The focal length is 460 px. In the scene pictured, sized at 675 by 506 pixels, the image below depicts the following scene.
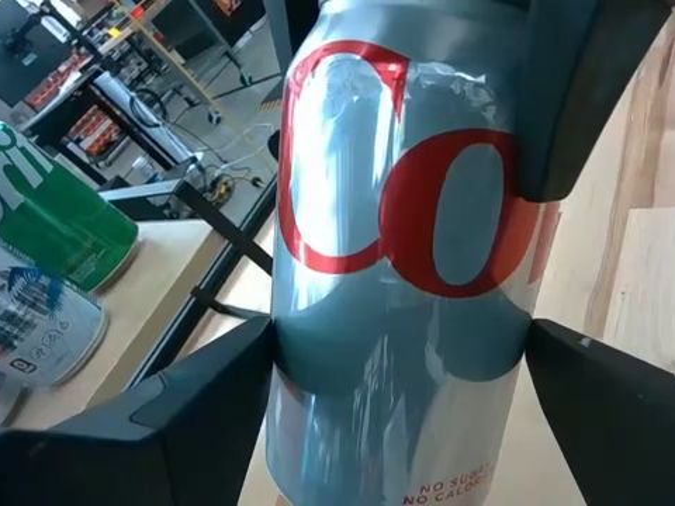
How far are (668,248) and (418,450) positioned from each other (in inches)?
9.87

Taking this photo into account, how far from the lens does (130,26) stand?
11.469 ft

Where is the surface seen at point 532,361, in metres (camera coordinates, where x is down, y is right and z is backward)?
(0.025, 0.045, -0.102)

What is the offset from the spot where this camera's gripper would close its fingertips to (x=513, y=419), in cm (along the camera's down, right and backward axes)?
(7.4, 8.4, -14.1)

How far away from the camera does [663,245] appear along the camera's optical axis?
26.2 centimetres

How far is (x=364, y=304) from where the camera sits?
84 mm

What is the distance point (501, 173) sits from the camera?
0.076 metres

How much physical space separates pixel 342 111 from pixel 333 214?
0.018m

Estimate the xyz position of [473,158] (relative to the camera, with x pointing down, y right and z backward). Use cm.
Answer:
(-1.6, 2.3, -7.4)

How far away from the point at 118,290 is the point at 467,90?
11.13 inches

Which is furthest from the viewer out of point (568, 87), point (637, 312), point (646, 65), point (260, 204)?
point (260, 204)

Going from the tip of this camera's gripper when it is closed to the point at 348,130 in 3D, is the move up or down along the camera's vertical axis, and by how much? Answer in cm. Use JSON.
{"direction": "up", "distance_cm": 4.1}

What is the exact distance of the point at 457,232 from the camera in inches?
3.09

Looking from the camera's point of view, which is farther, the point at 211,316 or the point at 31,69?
the point at 31,69

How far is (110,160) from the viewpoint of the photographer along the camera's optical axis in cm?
365.1

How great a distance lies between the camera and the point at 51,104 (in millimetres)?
2893

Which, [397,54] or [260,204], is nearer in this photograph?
[397,54]

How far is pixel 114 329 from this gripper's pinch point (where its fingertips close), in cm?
21.3

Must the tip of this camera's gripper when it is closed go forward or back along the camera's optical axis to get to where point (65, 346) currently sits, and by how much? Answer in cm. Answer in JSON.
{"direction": "forward", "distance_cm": 14.0}

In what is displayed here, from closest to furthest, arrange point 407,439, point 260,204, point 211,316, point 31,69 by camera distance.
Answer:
point 407,439, point 211,316, point 260,204, point 31,69

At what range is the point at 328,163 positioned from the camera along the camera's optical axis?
8.1 centimetres

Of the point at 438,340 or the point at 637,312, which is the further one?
the point at 637,312

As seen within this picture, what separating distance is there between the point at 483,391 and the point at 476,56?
0.210 ft

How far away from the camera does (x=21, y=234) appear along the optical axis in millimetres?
273

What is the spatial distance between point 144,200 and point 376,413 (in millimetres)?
263

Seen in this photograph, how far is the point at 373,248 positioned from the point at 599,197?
29.3 cm

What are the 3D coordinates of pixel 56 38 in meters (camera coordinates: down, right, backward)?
(-1.347, -1.757, -2.933)
